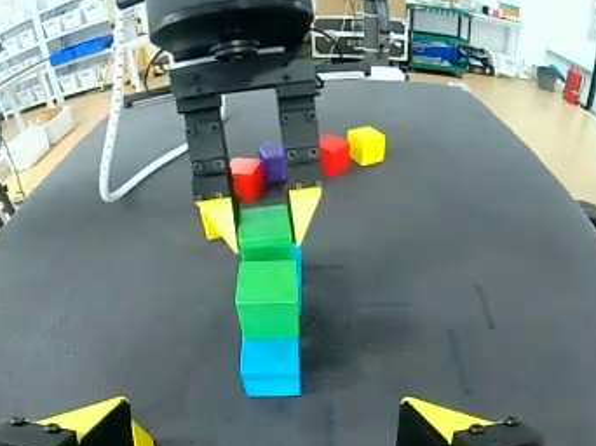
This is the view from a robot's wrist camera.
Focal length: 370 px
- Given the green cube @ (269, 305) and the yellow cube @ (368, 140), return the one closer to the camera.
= green cube
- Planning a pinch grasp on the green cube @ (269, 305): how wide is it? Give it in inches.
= 1.2
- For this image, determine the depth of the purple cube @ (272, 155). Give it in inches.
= 13.3
